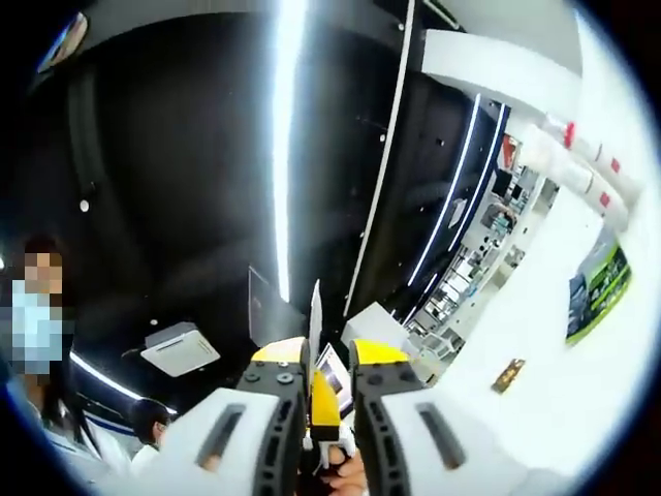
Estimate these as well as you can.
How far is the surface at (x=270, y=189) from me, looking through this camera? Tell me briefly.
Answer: Approximately 6.8 ft.
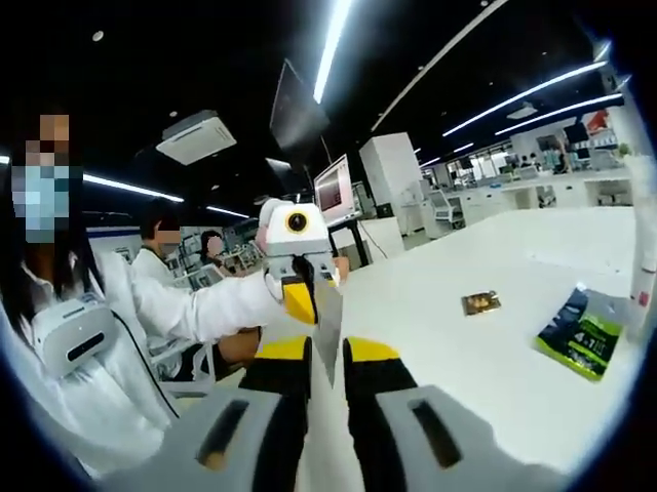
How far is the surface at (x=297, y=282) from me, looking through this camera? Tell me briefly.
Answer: Approximately 0.7 ft.
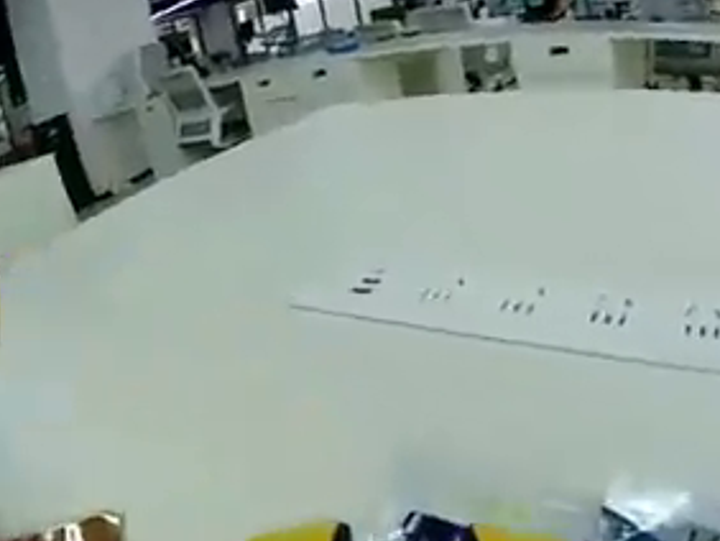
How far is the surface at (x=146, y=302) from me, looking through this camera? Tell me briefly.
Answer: Approximately 1.1 ft.
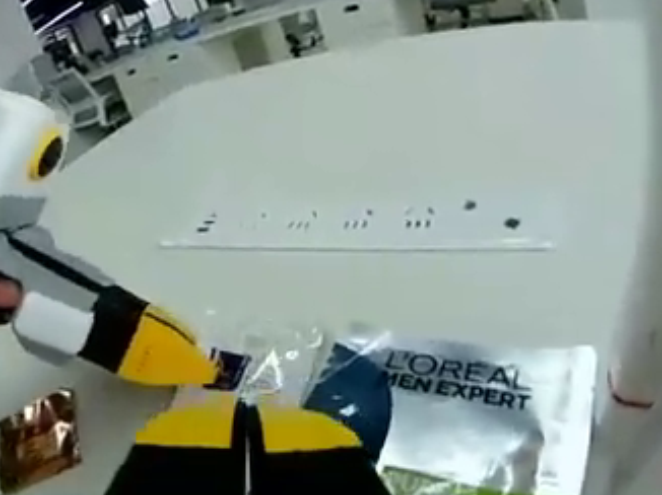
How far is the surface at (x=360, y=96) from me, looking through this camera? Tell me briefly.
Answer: Approximately 1.6 ft.
